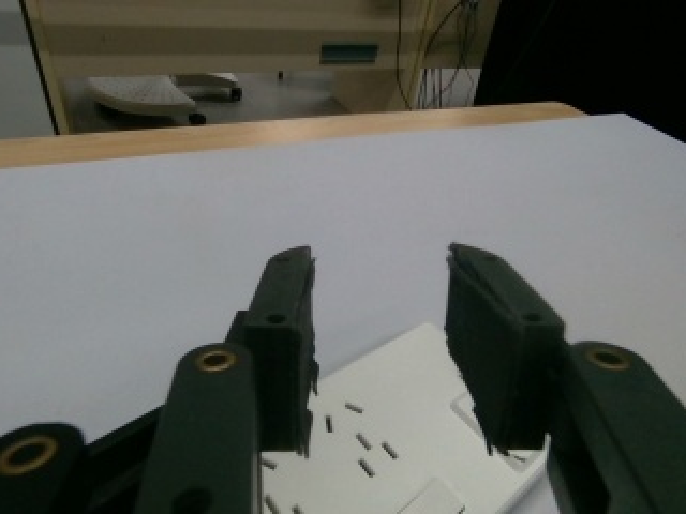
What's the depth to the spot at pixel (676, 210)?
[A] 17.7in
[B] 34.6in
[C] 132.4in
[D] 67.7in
[A]
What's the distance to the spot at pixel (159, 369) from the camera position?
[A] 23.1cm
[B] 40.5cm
[A]
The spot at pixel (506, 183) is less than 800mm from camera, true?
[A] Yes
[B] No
[A]
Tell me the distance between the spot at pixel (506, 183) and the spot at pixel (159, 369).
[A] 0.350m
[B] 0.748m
[A]
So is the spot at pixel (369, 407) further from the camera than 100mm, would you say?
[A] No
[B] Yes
[B]
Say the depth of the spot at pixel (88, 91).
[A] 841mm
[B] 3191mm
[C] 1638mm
[C]
